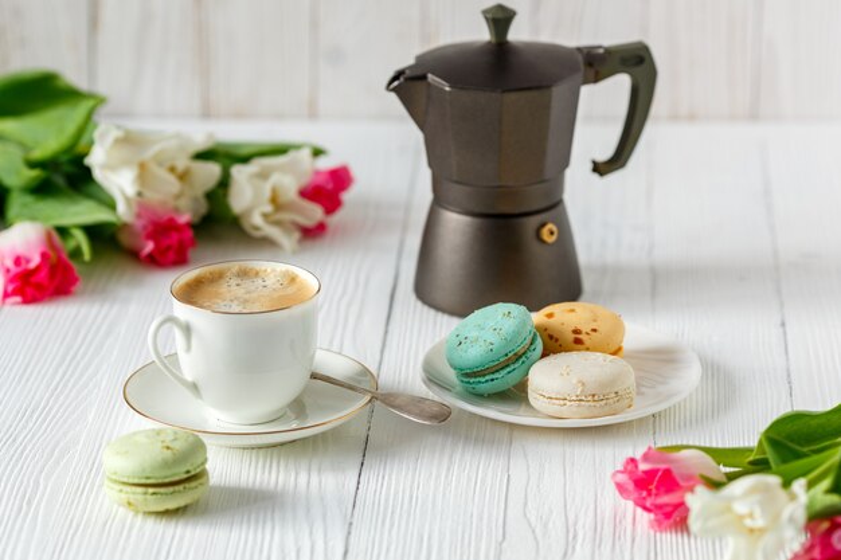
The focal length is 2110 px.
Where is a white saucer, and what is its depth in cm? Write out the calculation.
Position in the image: (641, 353)
Edge pixels: (431, 391), (700, 372)
Apparent span = √((700 - 431)² + (391 - 372)²) = 270 px
Physical span ≈ 12.7 cm
Depth = focal length × physical span / apparent span = 2110 × 12.7 / 270 = 99.2 cm
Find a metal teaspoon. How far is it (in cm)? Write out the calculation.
Position in the image: (398, 402)
Edge pixels: (309, 375), (449, 416)
Apparent span = √((449 - 309)² + (416 - 375)²) = 146 px
Physical span ≈ 6.6 cm
Depth = focal length × physical span / apparent span = 2110 × 6.6 / 146 = 95.4 cm
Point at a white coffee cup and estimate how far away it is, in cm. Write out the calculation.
Position in the image: (242, 351)
Edge pixels: (152, 352), (315, 349)
Apparent span = √((315 - 152)² + (352 - 349)²) = 163 px
Physical span ≈ 7.1 cm
Depth = focal length × physical span / apparent span = 2110 × 7.1 / 163 = 91.9 cm
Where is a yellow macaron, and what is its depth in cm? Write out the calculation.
Position in the image: (579, 328)
Edge pixels: (535, 324), (624, 333)
Apparent span = √((624 - 535)² + (333 - 324)²) = 89 px
Physical span ≈ 4.2 cm
Depth = focal length × physical span / apparent span = 2110 × 4.2 / 89 = 99.6 cm
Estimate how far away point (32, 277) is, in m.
1.113
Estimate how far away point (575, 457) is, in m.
0.931
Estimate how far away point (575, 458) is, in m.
0.929
